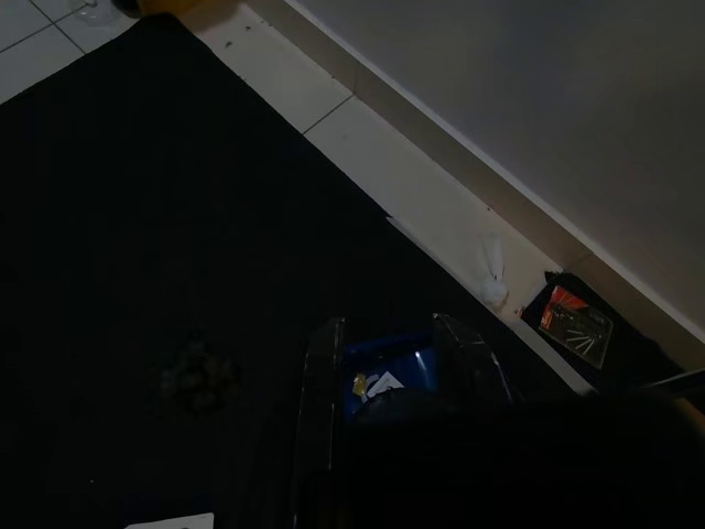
closer to camera: point column 362, row 291 or point column 651, row 142?
point column 651, row 142

Which is nearer to the camera, would you say: point column 87, row 345 or point column 262, row 98?
point column 87, row 345

For the log: distance between point column 362, row 291 and point column 87, row 345?
43.7 cm

